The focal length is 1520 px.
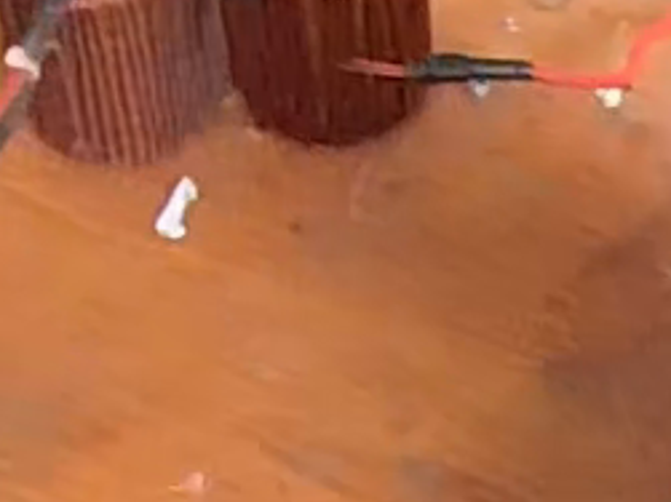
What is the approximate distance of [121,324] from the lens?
0.45 m

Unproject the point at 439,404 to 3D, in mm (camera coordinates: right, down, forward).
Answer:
(29, 42, 424)

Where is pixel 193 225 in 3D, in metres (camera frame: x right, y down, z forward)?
(-0.044, -0.008, 0.472)

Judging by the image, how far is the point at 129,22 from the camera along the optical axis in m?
0.44

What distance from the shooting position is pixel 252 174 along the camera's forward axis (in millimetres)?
478

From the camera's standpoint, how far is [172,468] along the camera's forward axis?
41.9 centimetres

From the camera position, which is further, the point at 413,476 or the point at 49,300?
the point at 49,300

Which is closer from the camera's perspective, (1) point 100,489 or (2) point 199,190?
(1) point 100,489

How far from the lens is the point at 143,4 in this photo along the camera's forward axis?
442 millimetres

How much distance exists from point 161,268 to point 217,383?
0.05 m

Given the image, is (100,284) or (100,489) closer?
(100,489)

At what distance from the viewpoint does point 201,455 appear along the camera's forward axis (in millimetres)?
421

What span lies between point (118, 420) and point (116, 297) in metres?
0.04

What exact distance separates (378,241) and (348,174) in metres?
0.03

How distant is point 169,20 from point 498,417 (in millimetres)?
152

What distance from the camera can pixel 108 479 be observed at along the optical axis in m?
0.42

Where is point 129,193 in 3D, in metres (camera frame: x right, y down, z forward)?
(-0.065, -0.018, 0.484)

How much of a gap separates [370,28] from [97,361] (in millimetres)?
126

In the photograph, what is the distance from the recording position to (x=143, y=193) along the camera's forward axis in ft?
1.58

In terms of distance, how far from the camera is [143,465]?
420 mm

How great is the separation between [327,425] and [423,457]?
28 mm
